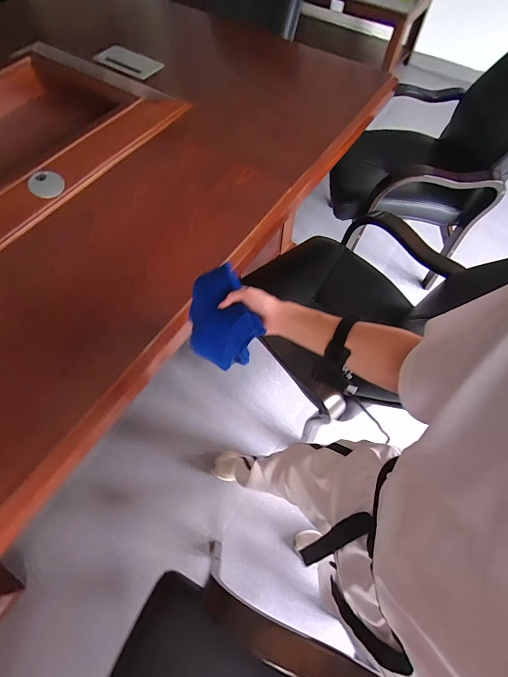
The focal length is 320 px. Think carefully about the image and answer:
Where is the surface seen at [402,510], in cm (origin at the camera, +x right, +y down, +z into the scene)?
(16.4, 19.1, 35.8)

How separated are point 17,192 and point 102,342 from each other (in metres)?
0.461

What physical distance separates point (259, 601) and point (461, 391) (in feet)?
3.942

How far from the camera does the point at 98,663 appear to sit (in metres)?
1.059

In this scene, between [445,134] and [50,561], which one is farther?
[445,134]

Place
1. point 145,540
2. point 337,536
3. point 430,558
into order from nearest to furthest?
point 430,558, point 337,536, point 145,540

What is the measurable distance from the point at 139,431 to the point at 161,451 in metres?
0.122

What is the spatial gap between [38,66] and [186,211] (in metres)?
0.896

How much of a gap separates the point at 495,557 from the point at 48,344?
1.125 meters

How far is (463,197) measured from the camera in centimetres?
121.7

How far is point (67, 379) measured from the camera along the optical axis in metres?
1.014

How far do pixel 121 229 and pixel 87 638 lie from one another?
1355mm

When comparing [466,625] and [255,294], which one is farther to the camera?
[255,294]

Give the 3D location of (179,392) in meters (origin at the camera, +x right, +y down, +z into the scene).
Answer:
(-0.323, 0.235, 1.396)

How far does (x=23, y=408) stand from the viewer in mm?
956

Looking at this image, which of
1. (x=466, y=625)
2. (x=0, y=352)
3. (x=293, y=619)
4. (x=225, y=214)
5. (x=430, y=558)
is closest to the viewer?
(x=466, y=625)

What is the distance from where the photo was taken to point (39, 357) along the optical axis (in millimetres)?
993

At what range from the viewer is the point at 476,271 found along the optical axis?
2.760 feet

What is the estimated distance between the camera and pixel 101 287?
1001mm

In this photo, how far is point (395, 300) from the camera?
111.1 cm

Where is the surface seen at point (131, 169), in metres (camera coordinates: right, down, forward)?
(-0.310, -0.427, 0.819)

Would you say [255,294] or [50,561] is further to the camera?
[50,561]

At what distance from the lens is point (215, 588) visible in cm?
62.4
